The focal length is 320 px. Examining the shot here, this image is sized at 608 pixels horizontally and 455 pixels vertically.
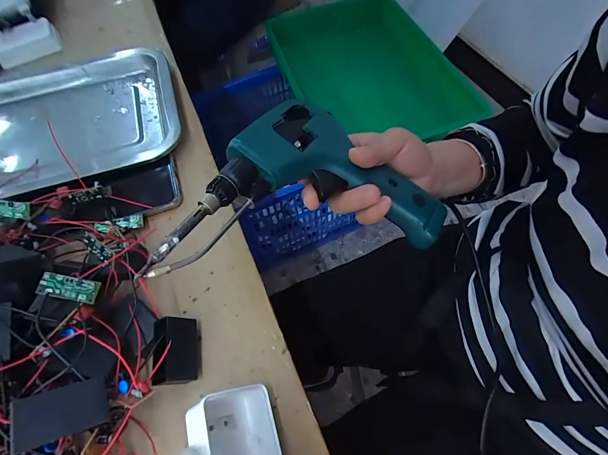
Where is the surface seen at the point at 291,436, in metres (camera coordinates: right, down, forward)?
(-0.009, 0.152, 0.234)

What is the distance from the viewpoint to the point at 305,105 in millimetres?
267

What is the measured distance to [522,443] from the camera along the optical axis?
12.87 inches

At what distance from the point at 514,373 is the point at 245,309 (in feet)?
0.904

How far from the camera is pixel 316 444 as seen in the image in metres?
0.229

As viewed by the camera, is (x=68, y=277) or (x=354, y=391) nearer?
(x=68, y=277)

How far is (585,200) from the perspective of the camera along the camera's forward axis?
22.8cm

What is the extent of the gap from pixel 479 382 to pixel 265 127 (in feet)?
1.188

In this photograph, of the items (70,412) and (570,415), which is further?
(570,415)

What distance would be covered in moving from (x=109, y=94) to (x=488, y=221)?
0.525 meters

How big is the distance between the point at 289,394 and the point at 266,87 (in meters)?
1.042

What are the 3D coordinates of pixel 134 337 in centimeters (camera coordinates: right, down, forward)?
(-13.7, 8.9, 26.0)

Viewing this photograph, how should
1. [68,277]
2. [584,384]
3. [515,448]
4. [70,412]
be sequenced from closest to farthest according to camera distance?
1. [70,412]
2. [68,277]
3. [584,384]
4. [515,448]

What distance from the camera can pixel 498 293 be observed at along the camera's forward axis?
13.62 inches

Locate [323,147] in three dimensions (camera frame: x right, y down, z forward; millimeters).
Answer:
(15, -63, 254)

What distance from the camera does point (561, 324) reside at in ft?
0.952

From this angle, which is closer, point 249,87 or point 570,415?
point 570,415

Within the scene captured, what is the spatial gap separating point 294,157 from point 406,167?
0.101 metres

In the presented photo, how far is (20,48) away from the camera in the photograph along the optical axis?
0.472 metres

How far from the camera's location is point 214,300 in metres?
0.291

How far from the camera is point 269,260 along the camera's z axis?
111.8cm

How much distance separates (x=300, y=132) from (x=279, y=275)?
3.026 ft

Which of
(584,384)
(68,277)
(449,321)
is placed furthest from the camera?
(449,321)
